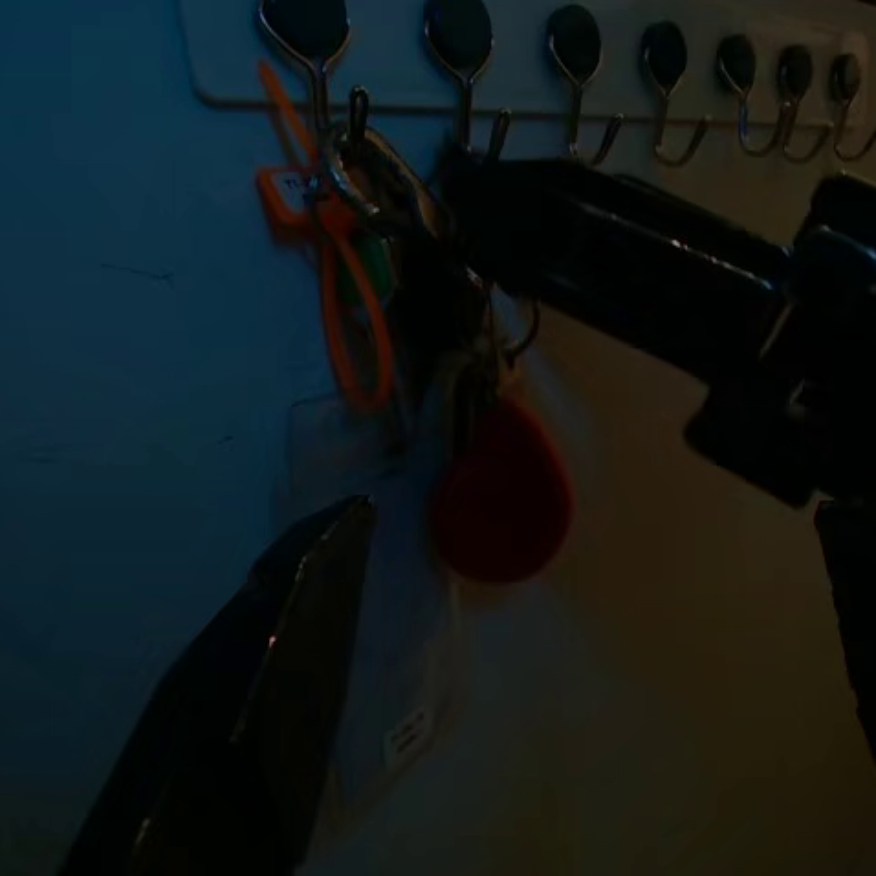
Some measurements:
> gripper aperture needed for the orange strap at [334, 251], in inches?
~0.5 inches
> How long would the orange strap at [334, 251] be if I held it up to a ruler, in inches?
~1.8 inches
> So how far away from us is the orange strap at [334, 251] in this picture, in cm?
~15.6 centimeters
